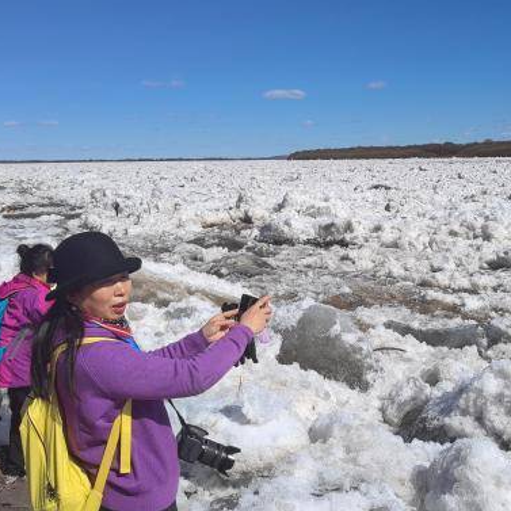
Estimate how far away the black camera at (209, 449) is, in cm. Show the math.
Edge pixels: (177, 436), (235, 462)
Physical size ~ 23.4 cm
Size in pixels = sqrt((235 - 177)**2 + (462 - 436)**2) = 64 px
Focal length ~ 640 px
Distance from the camera = focal length * physical size / size in pixels = 640 * 23.4 / 64 = 234.0 cm
